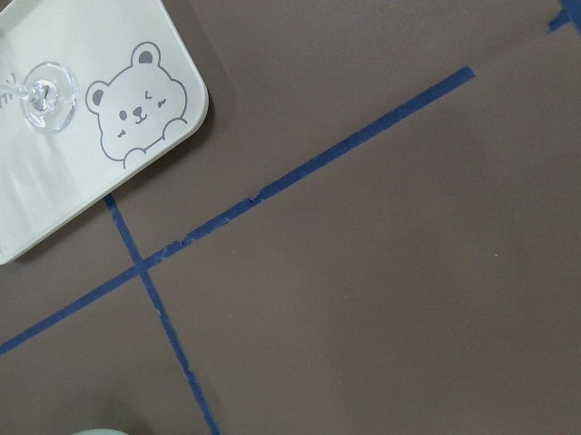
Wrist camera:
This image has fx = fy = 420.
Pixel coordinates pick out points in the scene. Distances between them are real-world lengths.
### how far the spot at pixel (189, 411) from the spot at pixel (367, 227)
9.2in.

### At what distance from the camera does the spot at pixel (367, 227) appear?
12.9in.

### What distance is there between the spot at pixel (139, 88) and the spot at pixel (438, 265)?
11.9in.

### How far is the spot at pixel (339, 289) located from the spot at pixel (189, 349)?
6.0in.

